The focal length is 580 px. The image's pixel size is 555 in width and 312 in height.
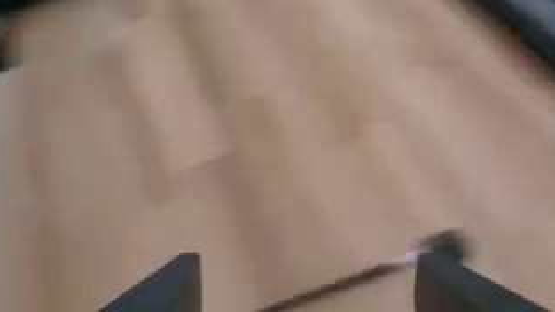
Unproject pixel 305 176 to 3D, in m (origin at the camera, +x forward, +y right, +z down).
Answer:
(0.405, 0.019, 0.015)

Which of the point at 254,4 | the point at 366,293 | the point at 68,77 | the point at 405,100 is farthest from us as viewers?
the point at 254,4

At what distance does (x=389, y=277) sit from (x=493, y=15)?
0.274 meters

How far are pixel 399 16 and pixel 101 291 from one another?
34.1 centimetres

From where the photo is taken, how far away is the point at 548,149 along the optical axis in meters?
0.400

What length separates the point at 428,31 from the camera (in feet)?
1.635

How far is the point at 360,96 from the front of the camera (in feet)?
1.487

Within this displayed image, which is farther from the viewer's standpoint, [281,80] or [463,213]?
[281,80]

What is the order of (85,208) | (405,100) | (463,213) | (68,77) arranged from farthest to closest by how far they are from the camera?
(68,77)
(405,100)
(85,208)
(463,213)

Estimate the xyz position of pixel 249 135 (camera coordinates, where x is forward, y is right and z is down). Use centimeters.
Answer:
(43.7, -2.2, -1.5)

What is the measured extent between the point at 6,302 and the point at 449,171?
1.000 ft

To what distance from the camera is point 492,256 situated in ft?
1.148

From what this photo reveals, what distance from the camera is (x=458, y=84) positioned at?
452 millimetres

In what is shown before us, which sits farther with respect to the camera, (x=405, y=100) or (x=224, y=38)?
(x=224, y=38)

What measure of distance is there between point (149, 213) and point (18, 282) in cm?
9.6

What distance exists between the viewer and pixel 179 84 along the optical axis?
484 mm

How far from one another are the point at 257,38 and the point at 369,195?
0.652ft

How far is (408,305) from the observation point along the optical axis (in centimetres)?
33.3

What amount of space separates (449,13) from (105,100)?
0.306 metres

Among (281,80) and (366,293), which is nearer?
(366,293)

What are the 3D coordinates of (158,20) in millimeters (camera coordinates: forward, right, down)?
(548, -113, -128)

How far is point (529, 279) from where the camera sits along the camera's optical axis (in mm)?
337

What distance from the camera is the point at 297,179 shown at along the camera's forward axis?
0.403 meters
